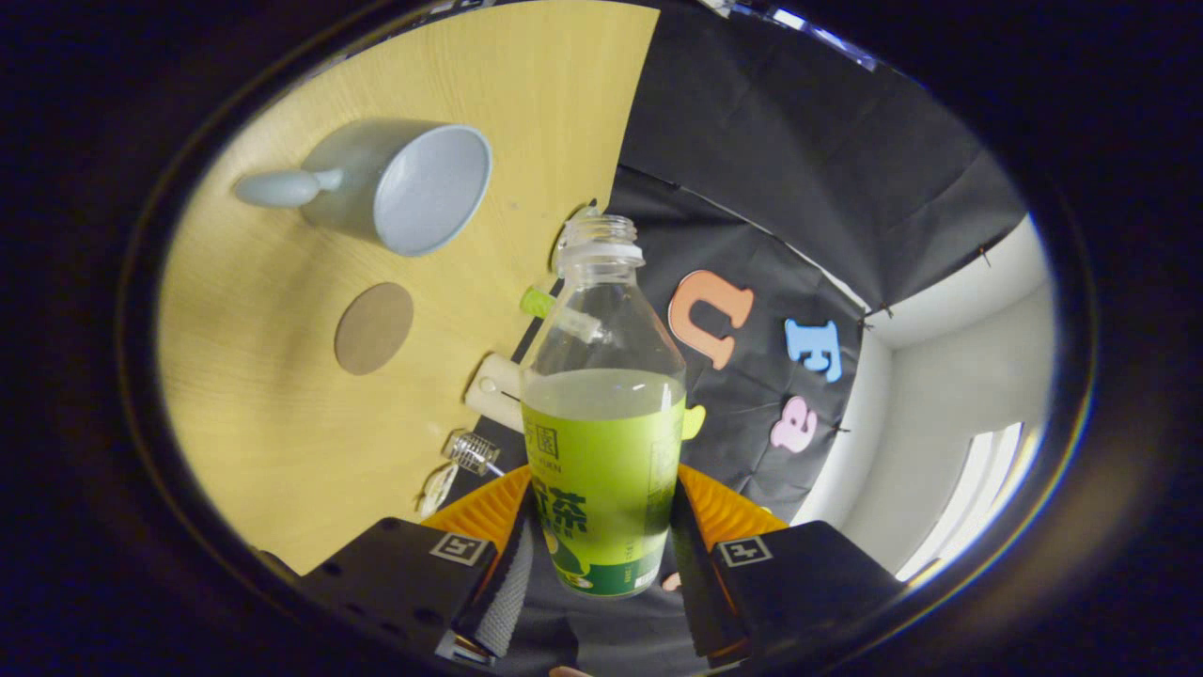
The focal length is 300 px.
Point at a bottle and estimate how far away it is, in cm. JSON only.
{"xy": [603, 365], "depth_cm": 9.2}
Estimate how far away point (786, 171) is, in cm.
74.7
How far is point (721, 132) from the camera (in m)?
0.700
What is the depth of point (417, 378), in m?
0.430
